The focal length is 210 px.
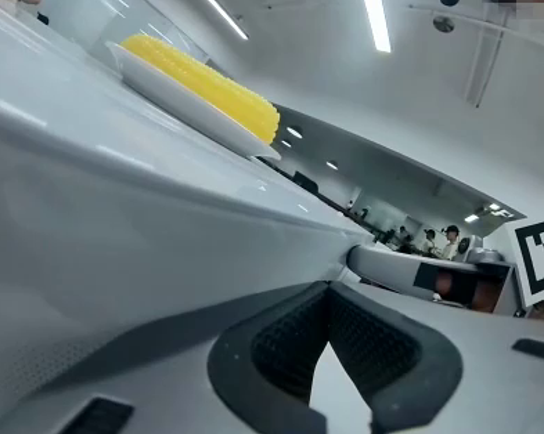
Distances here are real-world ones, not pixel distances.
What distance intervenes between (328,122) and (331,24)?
5.922 ft

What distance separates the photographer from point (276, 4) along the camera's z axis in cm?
293.4

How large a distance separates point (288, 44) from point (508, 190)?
5238 millimetres

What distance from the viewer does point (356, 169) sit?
467.5 centimetres

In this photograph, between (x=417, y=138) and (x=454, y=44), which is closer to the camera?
(x=454, y=44)

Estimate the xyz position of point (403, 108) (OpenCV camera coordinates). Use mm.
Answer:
(2001, -1689, 2542)

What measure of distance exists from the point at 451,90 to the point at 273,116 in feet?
12.21

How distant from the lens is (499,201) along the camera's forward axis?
5.758 feet

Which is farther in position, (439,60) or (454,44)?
(439,60)

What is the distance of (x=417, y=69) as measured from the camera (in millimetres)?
2245

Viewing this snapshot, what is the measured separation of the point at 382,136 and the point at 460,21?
1.95 meters

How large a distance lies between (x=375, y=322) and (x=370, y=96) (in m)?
3.81

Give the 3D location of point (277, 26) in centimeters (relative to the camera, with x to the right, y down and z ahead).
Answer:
(-12.1, -411.3, 352.7)

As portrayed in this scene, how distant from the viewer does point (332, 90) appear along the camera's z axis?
10.855 ft

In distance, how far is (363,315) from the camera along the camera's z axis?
85 mm

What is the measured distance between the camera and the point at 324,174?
5.15m

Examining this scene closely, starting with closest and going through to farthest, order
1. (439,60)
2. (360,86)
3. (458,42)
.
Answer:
(458,42) < (439,60) < (360,86)

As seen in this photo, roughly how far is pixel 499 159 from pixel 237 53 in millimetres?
6039

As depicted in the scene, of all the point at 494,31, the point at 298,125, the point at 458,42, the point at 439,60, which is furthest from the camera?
the point at 298,125

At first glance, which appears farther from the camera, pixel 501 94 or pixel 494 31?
pixel 501 94

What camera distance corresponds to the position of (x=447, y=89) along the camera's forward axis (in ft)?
6.81

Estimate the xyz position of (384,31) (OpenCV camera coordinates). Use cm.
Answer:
(104.0, -189.0, 140.0)

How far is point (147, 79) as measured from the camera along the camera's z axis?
0.11m
